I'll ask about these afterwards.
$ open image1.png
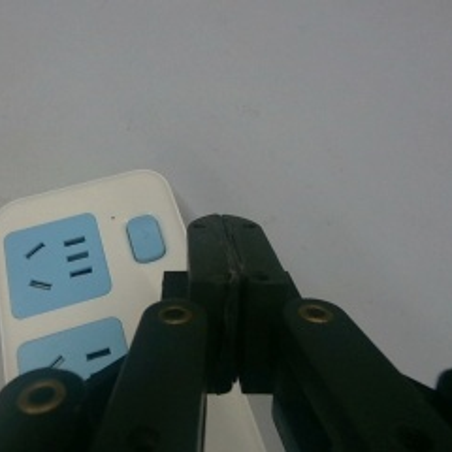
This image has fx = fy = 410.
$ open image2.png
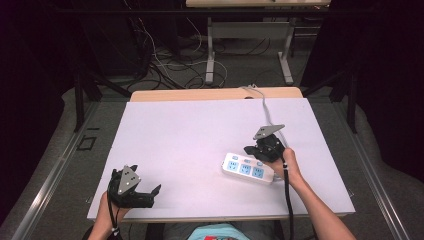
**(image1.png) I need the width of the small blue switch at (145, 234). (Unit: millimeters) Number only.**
11

